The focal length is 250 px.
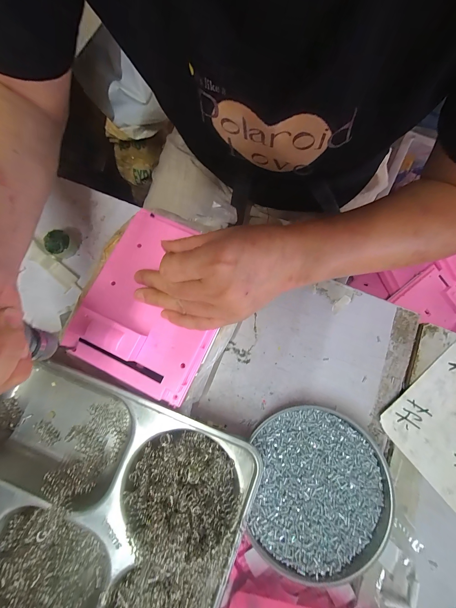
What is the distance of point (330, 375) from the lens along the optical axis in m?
0.268

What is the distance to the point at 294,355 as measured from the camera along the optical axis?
27.3cm

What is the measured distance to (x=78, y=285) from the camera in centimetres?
29.5

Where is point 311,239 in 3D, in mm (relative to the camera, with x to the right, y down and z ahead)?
(70, -54, 207)

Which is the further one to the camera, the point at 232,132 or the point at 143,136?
the point at 143,136

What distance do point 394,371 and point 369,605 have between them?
20.4cm

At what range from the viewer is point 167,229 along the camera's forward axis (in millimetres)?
244

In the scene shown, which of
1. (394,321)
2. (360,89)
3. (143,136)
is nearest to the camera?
(360,89)

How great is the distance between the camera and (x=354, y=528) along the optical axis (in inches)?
8.67

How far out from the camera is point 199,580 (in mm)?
188

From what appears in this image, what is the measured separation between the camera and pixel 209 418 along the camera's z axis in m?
0.257

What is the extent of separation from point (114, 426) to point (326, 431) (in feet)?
0.697

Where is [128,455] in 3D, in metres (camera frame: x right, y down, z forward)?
(-0.089, 0.135, 0.220)

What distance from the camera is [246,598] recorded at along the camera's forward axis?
0.187 meters

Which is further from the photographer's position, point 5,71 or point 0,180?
point 5,71

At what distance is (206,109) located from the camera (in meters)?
0.211

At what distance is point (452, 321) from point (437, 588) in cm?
52.9

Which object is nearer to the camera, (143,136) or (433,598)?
(433,598)

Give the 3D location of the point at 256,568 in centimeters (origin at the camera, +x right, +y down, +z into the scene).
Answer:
(2.6, 23.6, 22.0)

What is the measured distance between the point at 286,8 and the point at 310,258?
150mm

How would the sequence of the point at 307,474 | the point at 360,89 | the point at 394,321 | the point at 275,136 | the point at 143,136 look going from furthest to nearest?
the point at 143,136
the point at 394,321
the point at 307,474
the point at 275,136
the point at 360,89

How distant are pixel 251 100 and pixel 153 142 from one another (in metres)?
0.599

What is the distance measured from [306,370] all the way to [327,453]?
7.8cm
